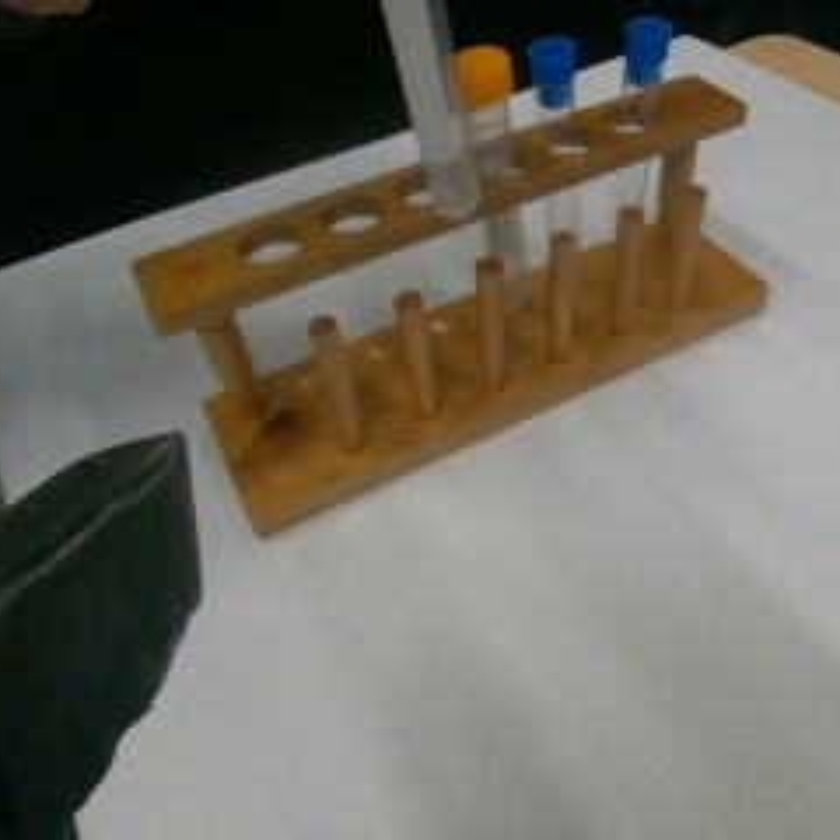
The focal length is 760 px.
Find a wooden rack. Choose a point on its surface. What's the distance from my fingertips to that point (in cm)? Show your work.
Where the fingertips would meet: at (549, 463), depth ≈ 11.2 cm
Wooden rack: at (327, 428), depth ≈ 29.4 cm
Forward = object depth - fingertip depth = 29.4 - 11.2 = 18.2 cm
Right of the fingertips ≈ -7.1 cm
Down from the fingertips ≈ -0.3 cm
Distance = √(forward² + right² + down²) = √(18.2² + (-7.1)² + (-0.3)²) = 19.5 cm
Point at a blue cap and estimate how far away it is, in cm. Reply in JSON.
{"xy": [642, 68], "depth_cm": 27.5}
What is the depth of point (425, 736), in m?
0.23
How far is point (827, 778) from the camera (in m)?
0.21
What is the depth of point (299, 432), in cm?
29.4
